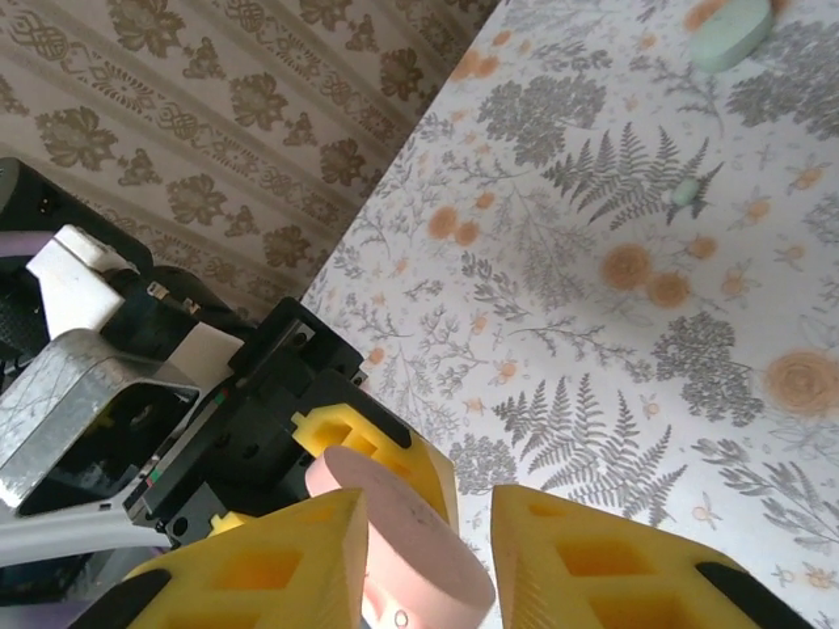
Tool tip moves 3.4 centimetres along its heading. Still short of the case lid seen at x=400, y=536 afterwards?
Answer: no
For the gripper to line up with the case lid seen at x=400, y=536, what vertical move in the end effector's frame is needed? A rough figure will do. Tell me briefly.
Answer: 2 centimetres down relative to the gripper axis.
